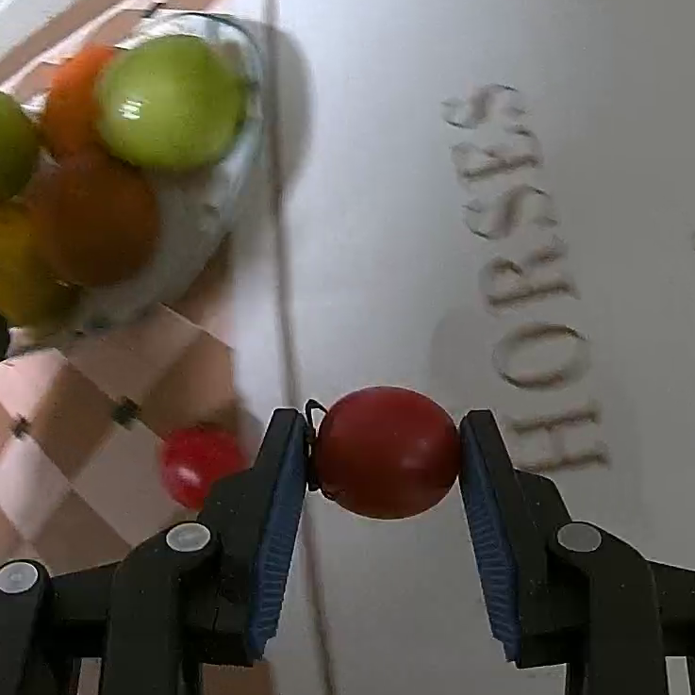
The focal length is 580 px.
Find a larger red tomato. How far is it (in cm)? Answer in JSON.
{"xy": [387, 455], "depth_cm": 10.5}
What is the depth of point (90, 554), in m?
0.216
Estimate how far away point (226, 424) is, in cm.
20.9
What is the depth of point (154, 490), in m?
0.213
